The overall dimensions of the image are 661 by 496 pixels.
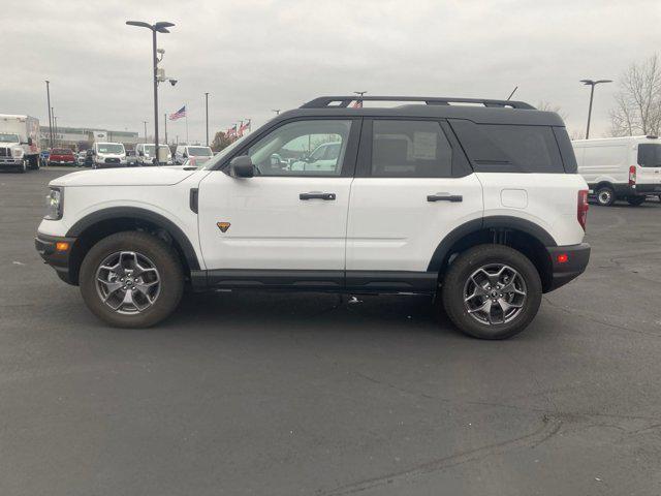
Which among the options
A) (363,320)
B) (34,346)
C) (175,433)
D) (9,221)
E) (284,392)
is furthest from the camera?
(9,221)

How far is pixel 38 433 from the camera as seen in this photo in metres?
3.09

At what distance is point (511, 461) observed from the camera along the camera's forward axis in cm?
292

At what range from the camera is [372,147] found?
187 inches

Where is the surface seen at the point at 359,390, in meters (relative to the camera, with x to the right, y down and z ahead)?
(0.19, 0.92, 3.76)

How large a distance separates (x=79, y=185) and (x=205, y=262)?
47.4 inches

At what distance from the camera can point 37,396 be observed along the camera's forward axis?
3539mm

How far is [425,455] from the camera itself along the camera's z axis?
2963 millimetres

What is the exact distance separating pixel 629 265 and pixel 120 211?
23.8 feet

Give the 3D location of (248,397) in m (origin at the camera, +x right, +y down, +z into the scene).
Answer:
(-0.51, 0.93, 3.61)

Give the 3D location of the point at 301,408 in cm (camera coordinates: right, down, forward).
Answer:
(-18, 96, 347)

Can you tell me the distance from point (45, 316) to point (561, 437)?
4.33 meters

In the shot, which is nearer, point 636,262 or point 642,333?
point 642,333

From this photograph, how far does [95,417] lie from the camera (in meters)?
3.29

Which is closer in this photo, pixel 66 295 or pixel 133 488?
pixel 133 488

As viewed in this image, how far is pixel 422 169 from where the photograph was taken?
4742mm

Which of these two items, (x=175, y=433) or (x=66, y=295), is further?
(x=66, y=295)

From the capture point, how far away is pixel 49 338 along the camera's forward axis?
4613 mm

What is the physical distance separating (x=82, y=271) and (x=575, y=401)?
383 centimetres

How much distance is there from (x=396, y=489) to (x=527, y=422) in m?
1.09

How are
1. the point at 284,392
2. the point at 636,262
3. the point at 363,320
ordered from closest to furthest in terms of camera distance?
the point at 284,392 < the point at 363,320 < the point at 636,262

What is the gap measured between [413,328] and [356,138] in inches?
68.3

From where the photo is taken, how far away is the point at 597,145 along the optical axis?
19.9m
